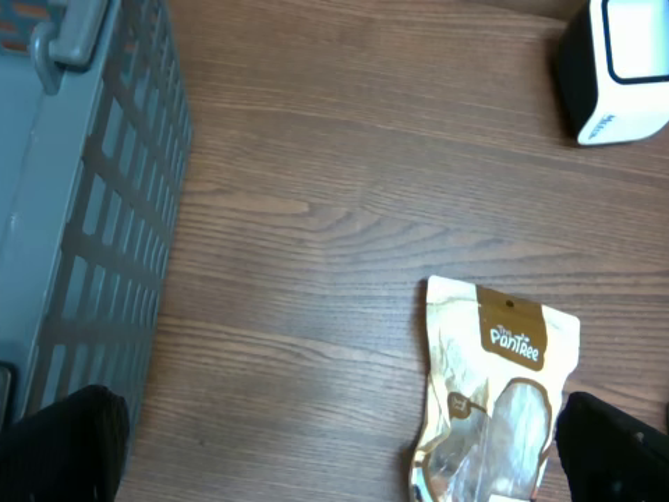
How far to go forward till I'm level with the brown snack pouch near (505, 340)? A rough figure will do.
0.23 meters from the fingertips.

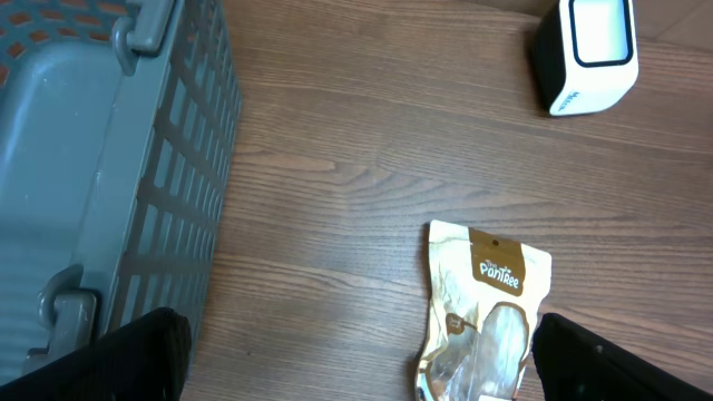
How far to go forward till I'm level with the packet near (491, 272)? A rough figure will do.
0.23 meters from the fingertips.

